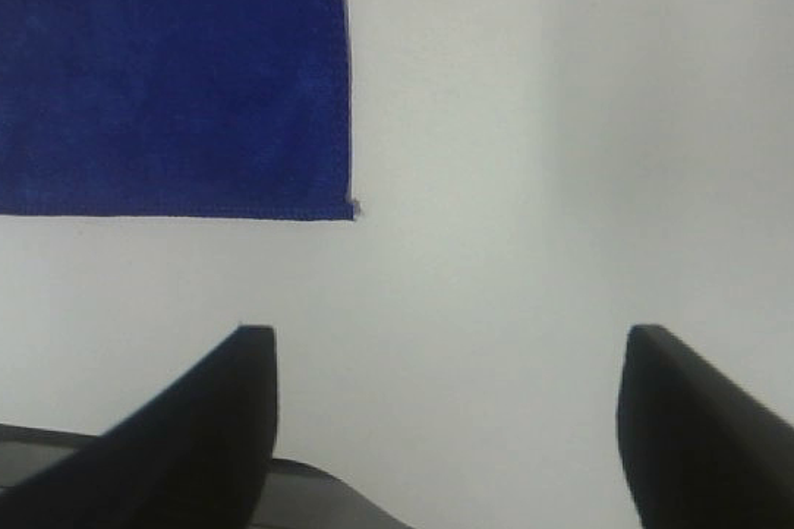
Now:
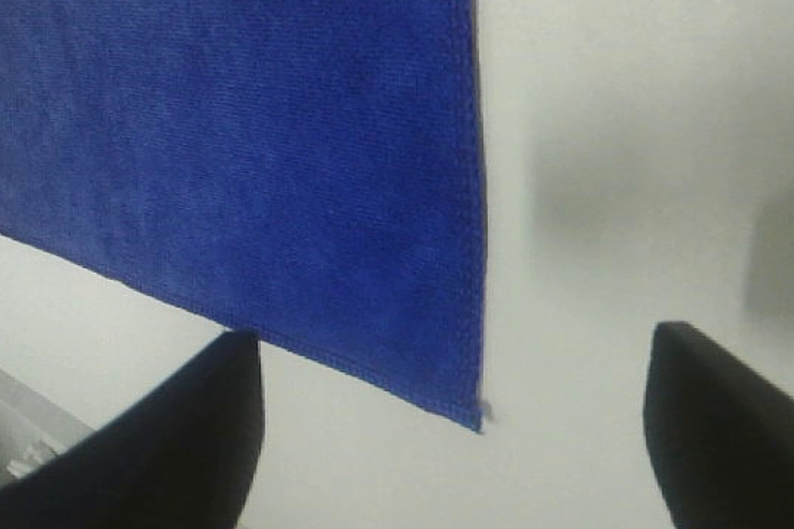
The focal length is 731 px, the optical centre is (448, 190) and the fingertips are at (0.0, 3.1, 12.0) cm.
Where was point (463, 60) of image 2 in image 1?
out of view
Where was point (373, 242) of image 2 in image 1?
[254, 92]
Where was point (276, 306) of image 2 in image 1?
[154, 179]
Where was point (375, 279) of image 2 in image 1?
[257, 122]
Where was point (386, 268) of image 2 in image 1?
[267, 110]
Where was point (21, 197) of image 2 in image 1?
out of view
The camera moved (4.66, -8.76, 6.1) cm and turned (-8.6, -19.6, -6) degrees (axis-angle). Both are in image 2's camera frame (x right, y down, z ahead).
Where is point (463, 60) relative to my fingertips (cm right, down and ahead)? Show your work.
Same point in image 1: out of view, so can't triangulate
Depth by eye ≈ 15.2 cm
Right of the camera = (x − centre x) × depth ÷ focal length = (463 − 448) × 15.2 ÷ 731 = 0.3 cm
Down from the camera = (y − centre y) × depth ÷ focal length = (60 − 190) × 15.2 ÷ 731 = -2.7 cm
Offset = (right, down, depth) − fingertips = (0.3, -2.7, 15.2) − (0.0, 3.1, 12.0) = (0.3, -5.8, 3.2) cm
Between the fingers? no
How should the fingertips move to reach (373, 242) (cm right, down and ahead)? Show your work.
Same point in image 1: (254, 92)
Lens distortion: small
Corrected for the turn = (254, 92) rotated by (8.6, 19.6, 6) degrees = (524, -26)
Shift in y = -26 − 242 = -268 px
Pixels from centre = -26 − 190 = -216 px
Depth = (focal length × move down − pixels from centre × move ahead) ÷ shift = (731 × (-8.76) − (-216) × 6.1) ÷ (-268) = (-6403.56 − (-1317.6)) ÷ (-268) = -5085.96 ÷ (-268) = 19.0 cm
Right of the camera = (x − centre x) × depth ÷ focal length = (373 − 448) × 19.0 ÷ 731 = -1.9 cm
Down from the camera = (y − centre y) × depth ÷ focal length = (242 − 190) × 19.0 ÷ 731 = 1.4 cm
Offset = (right, down, depth) − fingertips = (-1.9, 1.4, 19.0) − (0.0, 3.1, 12.0) = (-1.9, -1.7, 7.0) cm
Between the fingers? no
